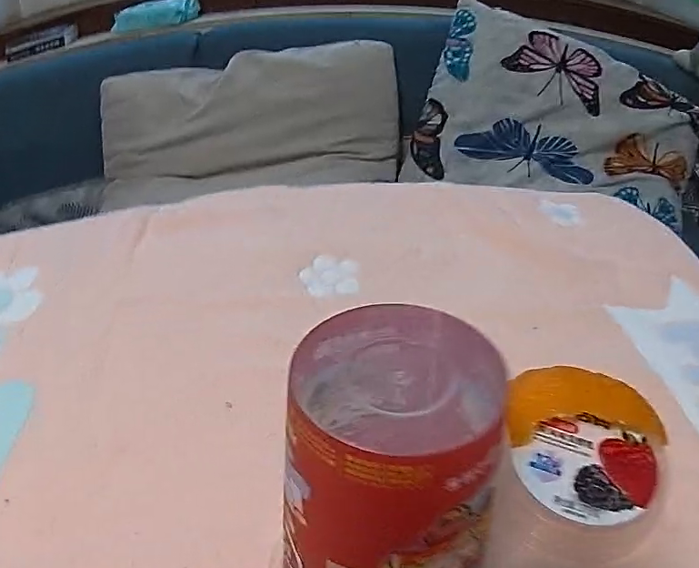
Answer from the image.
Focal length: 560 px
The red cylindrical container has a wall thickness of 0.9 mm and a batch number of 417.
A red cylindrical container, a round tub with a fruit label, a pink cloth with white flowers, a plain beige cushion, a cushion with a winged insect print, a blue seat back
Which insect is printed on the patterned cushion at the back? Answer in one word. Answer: Butterfly
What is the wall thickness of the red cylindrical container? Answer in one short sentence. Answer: The wall of the red cylindrical container is 0.9 mm thick.
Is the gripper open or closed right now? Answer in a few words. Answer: Can't tell, gripper not visible
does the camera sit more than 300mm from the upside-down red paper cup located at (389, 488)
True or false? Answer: False
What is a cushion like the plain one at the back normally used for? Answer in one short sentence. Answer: It is normally used to make sitting or leaning back more comfortable.
